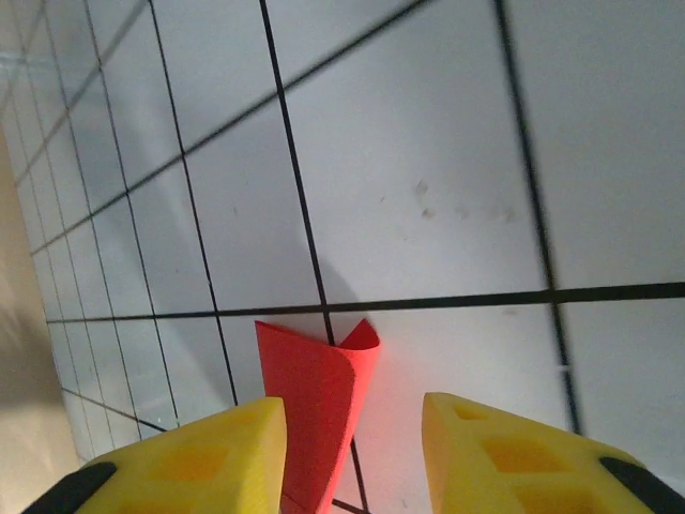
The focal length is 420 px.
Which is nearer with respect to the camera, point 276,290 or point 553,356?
point 553,356

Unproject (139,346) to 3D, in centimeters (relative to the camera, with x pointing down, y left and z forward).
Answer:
(7.4, 17.7, 36.7)

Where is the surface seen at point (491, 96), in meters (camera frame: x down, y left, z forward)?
(-0.050, -0.045, 0.127)

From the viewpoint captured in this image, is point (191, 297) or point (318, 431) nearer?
point (318, 431)

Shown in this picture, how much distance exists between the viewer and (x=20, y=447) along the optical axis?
2.080ft

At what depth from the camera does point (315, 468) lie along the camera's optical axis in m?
0.21

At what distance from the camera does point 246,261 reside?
0.23 m

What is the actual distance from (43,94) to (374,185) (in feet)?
1.48

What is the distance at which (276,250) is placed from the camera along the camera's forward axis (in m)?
0.21

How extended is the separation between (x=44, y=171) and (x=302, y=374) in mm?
458

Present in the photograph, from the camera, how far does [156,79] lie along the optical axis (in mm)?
266

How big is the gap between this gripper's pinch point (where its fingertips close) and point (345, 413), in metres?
0.10

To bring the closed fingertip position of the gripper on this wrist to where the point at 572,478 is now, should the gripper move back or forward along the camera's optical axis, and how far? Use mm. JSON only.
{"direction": "back", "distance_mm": 35}

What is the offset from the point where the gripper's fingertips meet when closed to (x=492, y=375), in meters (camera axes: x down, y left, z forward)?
(0.004, -0.049, 0.049)

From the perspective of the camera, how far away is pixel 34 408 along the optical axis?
0.65 metres

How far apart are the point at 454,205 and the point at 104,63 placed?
310 mm

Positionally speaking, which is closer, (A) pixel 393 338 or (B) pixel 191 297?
(A) pixel 393 338

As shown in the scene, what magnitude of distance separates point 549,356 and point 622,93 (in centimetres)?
7.5

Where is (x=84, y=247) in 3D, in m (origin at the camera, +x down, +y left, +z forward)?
(-0.014, 0.264, 0.429)

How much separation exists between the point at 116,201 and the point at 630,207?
14.11 inches

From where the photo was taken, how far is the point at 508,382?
5.46 inches

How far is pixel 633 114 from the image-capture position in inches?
4.10

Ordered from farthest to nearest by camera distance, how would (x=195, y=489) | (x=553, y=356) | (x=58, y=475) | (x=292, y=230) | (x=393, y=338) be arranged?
1. (x=58, y=475)
2. (x=292, y=230)
3. (x=393, y=338)
4. (x=553, y=356)
5. (x=195, y=489)

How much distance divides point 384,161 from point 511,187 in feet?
0.16

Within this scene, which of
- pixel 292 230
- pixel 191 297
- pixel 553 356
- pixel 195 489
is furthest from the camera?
pixel 191 297

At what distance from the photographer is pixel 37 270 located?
1.956ft

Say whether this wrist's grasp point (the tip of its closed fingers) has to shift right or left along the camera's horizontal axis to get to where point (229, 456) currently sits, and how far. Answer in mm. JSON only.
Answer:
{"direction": "left", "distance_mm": 20}
